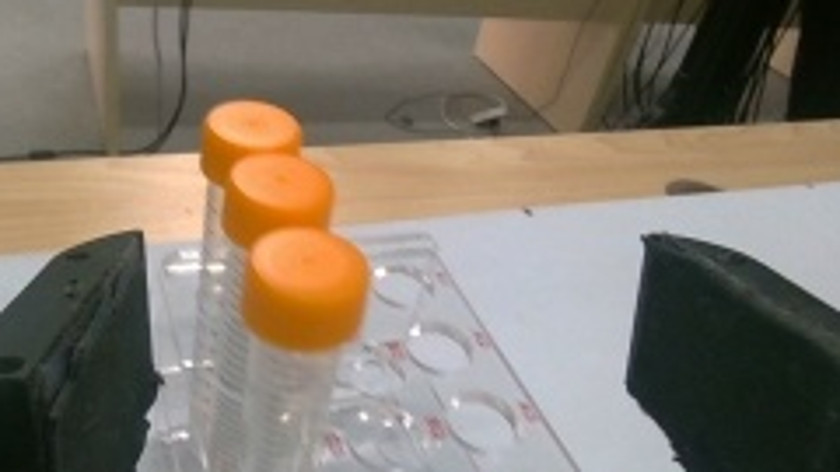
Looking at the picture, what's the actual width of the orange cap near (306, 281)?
19 mm
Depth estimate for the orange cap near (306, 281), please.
121 mm
